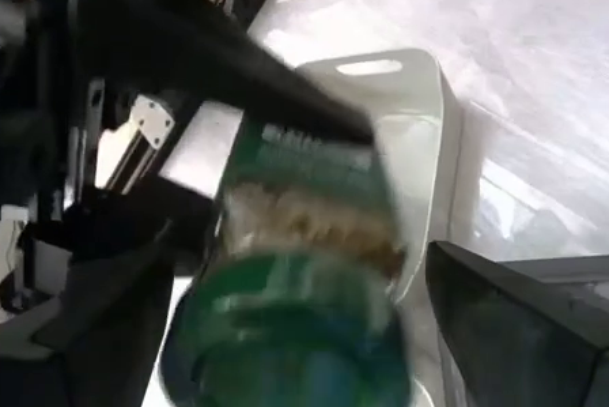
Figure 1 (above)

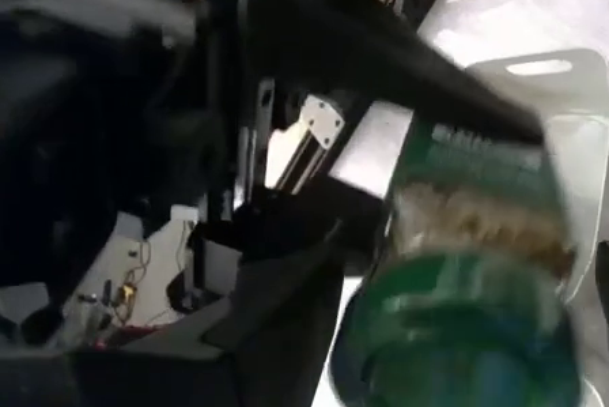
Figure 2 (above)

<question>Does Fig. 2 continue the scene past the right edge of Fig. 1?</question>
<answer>No.</answer>
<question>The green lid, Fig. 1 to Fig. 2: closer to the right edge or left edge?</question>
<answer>Right edge.</answer>
